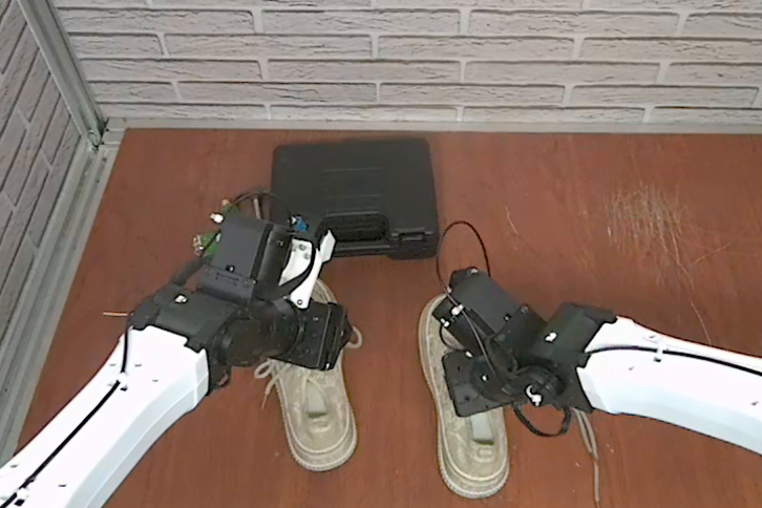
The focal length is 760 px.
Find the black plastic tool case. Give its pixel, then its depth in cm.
(367, 191), 110.1 cm
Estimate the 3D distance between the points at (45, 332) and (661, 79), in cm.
97.6
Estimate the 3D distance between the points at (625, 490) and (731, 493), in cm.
12.1
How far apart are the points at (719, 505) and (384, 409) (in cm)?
39.9
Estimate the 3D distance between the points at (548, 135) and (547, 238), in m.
0.206
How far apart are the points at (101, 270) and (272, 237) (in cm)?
51.3
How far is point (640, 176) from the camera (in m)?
1.173
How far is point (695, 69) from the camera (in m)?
1.186
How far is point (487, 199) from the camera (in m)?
1.148
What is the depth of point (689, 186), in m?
1.171
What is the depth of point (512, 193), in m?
1.157
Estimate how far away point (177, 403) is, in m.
0.549
